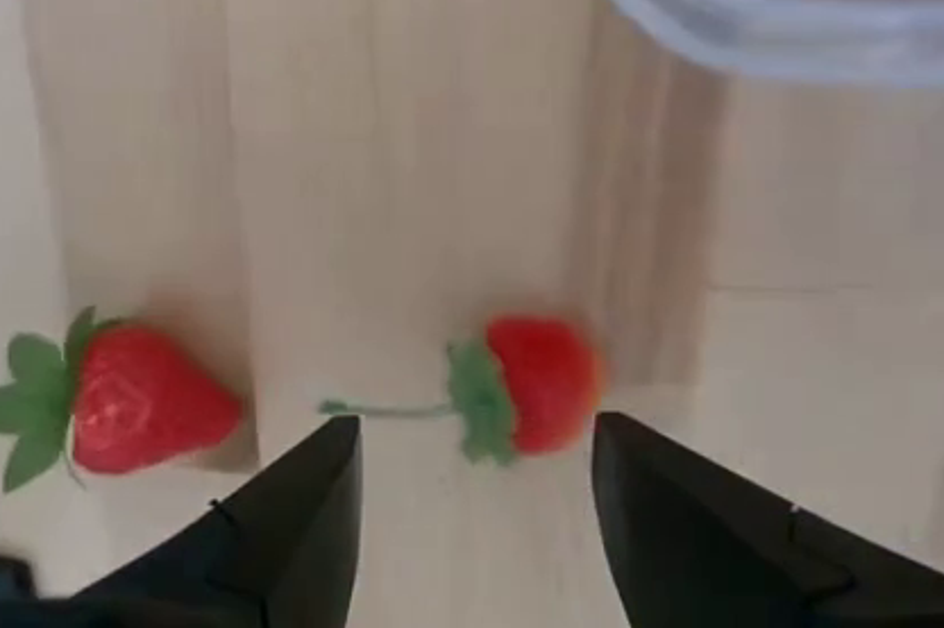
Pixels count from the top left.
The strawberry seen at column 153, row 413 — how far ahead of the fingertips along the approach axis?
36 mm
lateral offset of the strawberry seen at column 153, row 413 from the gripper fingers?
left by 62 mm
